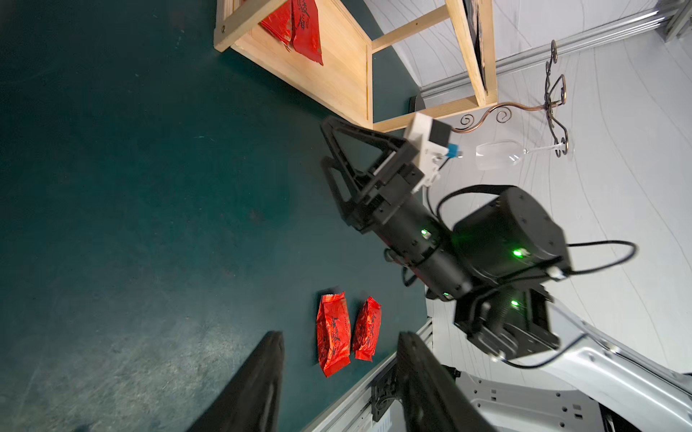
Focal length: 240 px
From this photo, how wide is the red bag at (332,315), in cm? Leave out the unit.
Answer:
5.1
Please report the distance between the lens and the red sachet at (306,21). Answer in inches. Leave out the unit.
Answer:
11.4
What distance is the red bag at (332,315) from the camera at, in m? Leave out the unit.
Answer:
0.350
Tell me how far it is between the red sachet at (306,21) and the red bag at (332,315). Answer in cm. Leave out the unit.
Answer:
36.2
